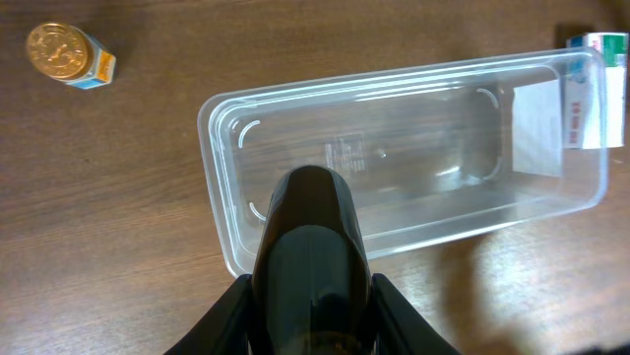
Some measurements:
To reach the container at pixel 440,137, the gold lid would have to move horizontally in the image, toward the right.
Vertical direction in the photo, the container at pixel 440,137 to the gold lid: up.
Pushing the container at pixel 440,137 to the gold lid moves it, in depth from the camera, closer
